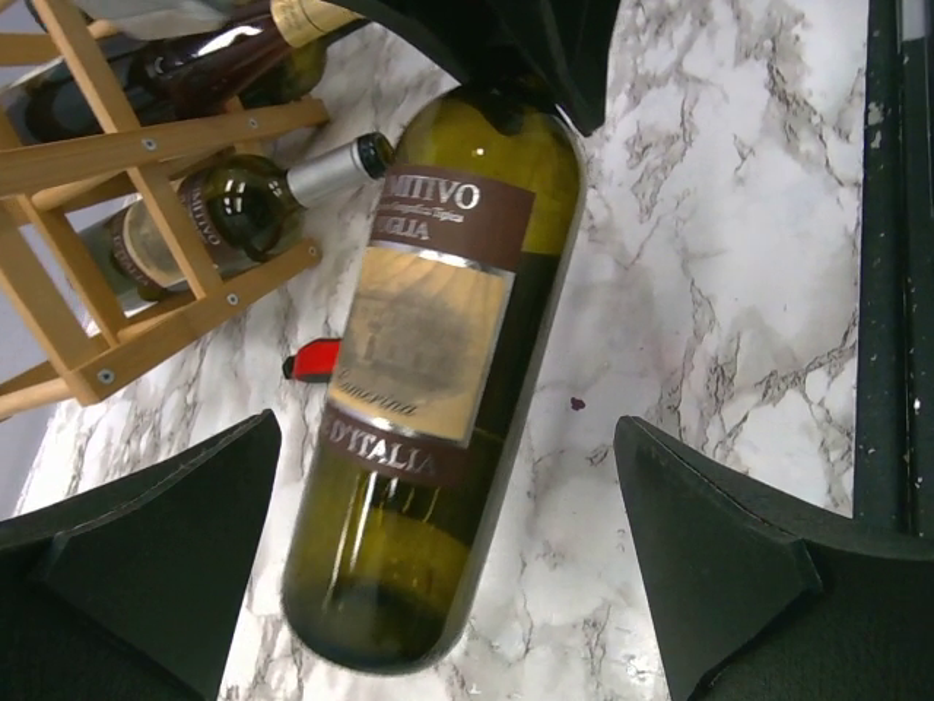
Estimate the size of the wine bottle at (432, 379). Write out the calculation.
True size ≈ 20.9 cm
Edge pixels: (356, 667), (513, 78)
Size in pixels = √((513 − 356)² + (667 − 78)²) = 610 px
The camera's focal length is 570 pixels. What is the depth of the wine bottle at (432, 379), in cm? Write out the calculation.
Depth = focal length × true size ÷ size in pixels = 570 × 20.9 ÷ 610 = 19.5 cm
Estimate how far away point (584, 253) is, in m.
0.368
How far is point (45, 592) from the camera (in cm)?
6.8
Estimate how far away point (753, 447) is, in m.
0.291
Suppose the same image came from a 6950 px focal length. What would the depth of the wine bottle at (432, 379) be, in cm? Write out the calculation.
Depth = focal length × true size ÷ size in pixels = 6950 × 20.9 ÷ 610 = 238.1 cm
